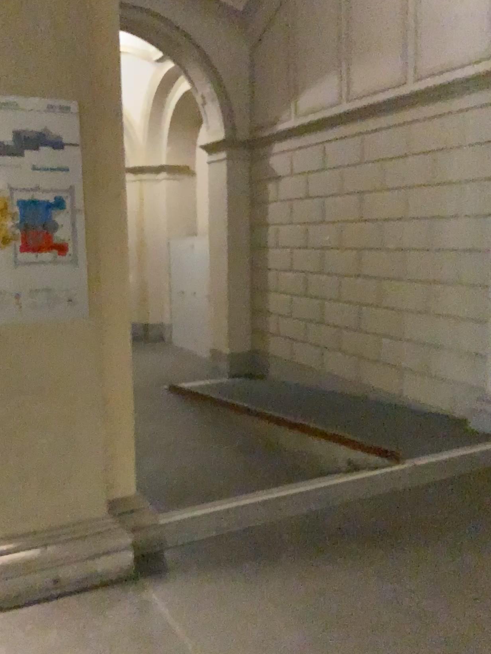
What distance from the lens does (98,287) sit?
292 cm

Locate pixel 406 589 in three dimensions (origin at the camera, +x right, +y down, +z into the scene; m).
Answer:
(0.69, 1.12, 2.78)

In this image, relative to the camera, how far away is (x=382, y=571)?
2923 millimetres

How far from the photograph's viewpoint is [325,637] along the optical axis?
2.46 meters

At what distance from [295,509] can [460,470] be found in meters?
1.18

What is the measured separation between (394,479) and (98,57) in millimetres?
2846

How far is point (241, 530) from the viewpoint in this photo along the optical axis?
331 cm

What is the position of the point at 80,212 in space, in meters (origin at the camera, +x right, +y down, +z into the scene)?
(-0.71, -0.49, 2.75)

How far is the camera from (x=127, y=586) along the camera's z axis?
2.82m

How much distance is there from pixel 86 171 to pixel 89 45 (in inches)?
21.2

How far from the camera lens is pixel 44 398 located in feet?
9.03

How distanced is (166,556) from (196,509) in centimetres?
39

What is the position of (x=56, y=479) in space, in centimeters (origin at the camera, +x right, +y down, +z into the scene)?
(-83, 67, 283)

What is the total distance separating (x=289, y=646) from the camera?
2410 mm

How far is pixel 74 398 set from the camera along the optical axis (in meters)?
2.83

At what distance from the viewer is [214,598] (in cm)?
272
